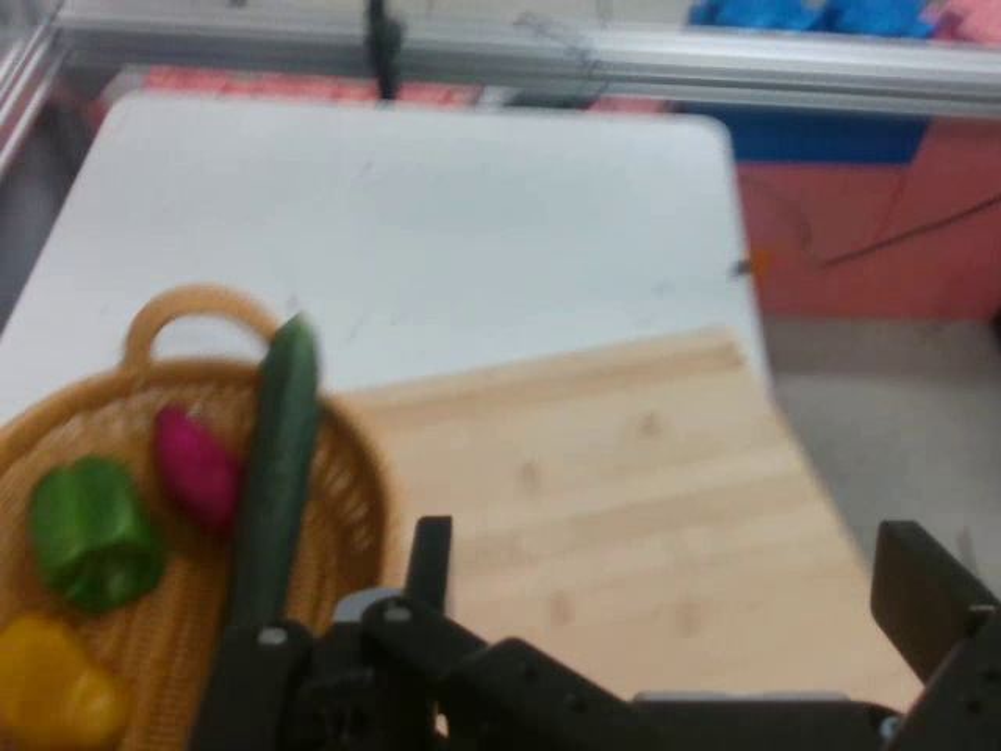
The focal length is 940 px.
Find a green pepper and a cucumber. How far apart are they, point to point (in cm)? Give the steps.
Green pepper: at (99, 546), depth: about 52.6 cm
Cucumber: at (276, 481), depth: about 53.5 cm
Gap in the image plane: about 10.0 cm
Depth gap = 53.5 - 52.6 = 0.9 cm
Straight-line distance = sqrt(gap in the image plane^2 + depth gap^2) = sqrt(10.0^2 + 0.9^2) = 10.0 cm
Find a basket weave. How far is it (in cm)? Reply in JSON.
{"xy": [158, 642], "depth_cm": 55.7}
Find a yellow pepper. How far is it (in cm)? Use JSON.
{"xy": [64, 703], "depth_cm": 48.7}
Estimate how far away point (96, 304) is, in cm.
75.0
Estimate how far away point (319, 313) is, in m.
0.750
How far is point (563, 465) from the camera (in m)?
0.646
